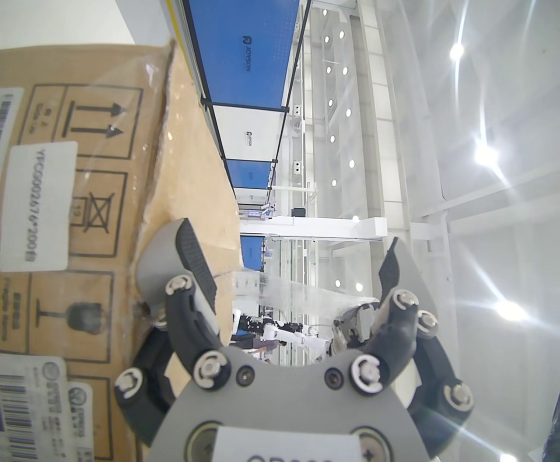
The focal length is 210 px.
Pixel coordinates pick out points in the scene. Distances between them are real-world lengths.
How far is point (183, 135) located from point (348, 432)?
13.8 centimetres

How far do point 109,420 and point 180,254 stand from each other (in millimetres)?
66

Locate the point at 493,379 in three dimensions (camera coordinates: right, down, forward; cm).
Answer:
(373.9, 270.8, 336.6)

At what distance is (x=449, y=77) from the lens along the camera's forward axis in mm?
3860

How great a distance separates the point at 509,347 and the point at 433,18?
658.8 cm

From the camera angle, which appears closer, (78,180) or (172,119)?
(78,180)

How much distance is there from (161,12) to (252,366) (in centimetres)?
239.5

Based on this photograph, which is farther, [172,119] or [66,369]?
[172,119]

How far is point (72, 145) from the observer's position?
71mm

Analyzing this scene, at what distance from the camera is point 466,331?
155.92 inches

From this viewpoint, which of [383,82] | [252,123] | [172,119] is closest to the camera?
[172,119]

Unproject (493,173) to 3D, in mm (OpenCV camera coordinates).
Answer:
(3597, -999, 3407)

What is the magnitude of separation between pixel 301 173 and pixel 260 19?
5071mm

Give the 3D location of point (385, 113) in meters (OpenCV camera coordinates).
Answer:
(2.553, -3.043, 5.305)

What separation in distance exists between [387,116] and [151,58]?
6549 millimetres

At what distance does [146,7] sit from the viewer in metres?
1.26

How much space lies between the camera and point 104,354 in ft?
0.24

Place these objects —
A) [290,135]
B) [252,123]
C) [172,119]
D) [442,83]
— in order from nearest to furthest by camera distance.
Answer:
[172,119] → [252,123] → [442,83] → [290,135]

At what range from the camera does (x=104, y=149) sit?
0.07m

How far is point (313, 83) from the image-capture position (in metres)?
6.49

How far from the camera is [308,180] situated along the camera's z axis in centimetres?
689.1

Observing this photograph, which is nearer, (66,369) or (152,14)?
(66,369)

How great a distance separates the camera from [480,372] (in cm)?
362.2
